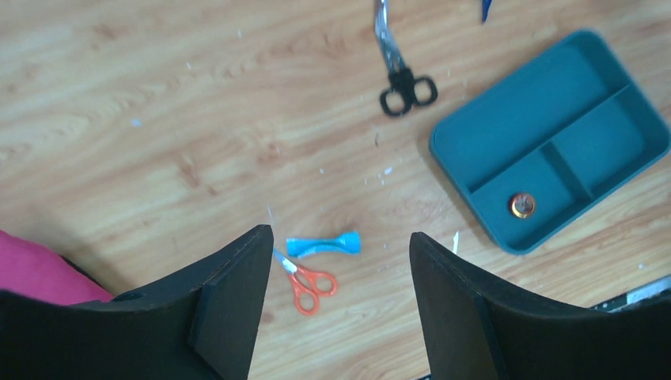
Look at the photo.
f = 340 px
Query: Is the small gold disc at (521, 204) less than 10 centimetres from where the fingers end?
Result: no
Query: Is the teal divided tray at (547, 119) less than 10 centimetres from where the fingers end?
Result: no
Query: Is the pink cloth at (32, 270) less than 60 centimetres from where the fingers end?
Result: yes
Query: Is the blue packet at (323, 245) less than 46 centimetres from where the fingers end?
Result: yes
